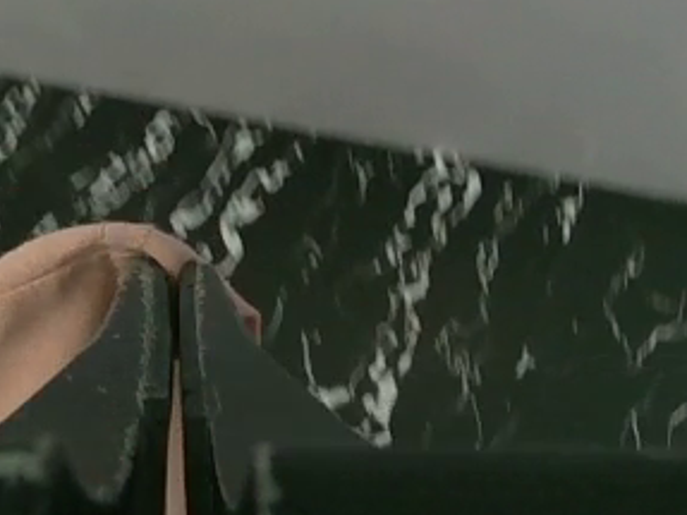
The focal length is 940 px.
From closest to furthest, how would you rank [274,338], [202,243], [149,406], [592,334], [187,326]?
[149,406], [187,326], [592,334], [274,338], [202,243]

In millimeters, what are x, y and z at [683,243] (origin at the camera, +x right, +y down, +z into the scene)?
(208, -11, 625)

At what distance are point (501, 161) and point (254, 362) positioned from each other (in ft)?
1.852

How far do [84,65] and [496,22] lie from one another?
1.238 feet

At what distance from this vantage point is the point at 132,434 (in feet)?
0.270

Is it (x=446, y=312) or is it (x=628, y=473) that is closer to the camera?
(x=628, y=473)

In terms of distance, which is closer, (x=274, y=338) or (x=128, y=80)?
(x=274, y=338)

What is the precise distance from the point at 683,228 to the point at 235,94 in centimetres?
31.8

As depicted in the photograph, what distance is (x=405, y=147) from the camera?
68.4 cm

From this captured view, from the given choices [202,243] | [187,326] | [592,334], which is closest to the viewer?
[187,326]

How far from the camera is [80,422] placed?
84 mm

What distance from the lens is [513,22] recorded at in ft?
1.734

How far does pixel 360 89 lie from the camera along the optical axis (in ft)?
2.091

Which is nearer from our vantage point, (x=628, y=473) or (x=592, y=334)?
(x=628, y=473)

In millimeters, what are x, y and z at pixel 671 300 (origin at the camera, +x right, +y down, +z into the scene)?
(193, 24, 605)

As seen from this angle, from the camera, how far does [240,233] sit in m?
0.710

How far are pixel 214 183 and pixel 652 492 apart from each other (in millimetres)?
721

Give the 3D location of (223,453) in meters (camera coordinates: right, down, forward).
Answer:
(-0.010, 0.016, 0.078)

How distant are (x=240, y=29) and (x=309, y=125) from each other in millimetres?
106

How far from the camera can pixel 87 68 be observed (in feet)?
2.496

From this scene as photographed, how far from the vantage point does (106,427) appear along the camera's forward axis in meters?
0.083

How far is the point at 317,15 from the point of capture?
0.586 meters

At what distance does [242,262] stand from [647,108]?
0.966 ft
